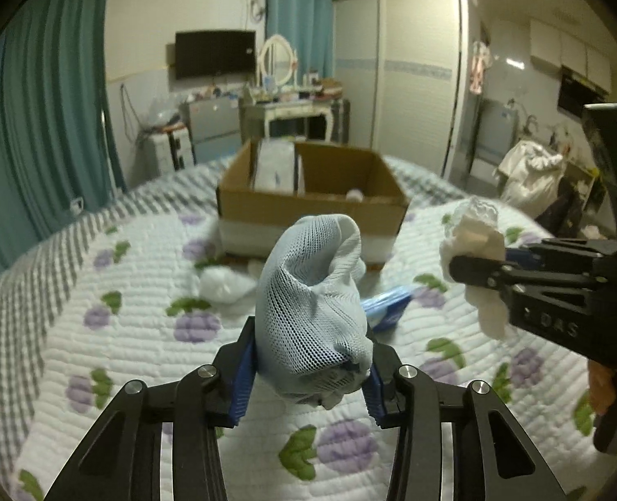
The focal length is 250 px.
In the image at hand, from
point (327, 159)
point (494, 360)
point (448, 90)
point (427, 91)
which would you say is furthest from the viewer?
point (427, 91)

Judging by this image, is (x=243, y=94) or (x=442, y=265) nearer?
(x=442, y=265)

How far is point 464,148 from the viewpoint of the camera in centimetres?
206.0

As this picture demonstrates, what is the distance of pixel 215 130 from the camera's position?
1571mm

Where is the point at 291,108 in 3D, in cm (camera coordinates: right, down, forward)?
(-13.6, -117.1, 184.9)

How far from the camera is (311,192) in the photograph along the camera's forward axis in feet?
1.43

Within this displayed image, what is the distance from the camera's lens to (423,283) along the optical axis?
11.86 inches

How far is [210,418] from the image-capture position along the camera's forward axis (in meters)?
0.06

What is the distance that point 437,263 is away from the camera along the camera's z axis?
332 millimetres

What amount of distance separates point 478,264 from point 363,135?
8.755 ft

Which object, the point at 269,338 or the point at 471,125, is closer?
the point at 269,338

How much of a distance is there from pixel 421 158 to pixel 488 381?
7.585 ft

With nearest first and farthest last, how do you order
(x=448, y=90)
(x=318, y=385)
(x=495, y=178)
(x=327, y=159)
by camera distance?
(x=318, y=385)
(x=327, y=159)
(x=495, y=178)
(x=448, y=90)

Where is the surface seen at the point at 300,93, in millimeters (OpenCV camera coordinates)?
(-71, -1431, 1984)

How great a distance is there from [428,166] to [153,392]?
246.5 centimetres

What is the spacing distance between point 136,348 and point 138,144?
76.48 inches

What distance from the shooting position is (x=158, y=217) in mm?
359

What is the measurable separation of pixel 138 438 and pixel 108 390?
217 millimetres

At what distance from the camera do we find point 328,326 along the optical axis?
8.4 centimetres

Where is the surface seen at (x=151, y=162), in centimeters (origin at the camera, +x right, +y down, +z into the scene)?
(-109.0, -62.5, 144.6)

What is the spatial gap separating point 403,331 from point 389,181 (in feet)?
0.66

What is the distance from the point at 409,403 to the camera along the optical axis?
2.41 inches

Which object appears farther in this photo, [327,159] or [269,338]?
[327,159]
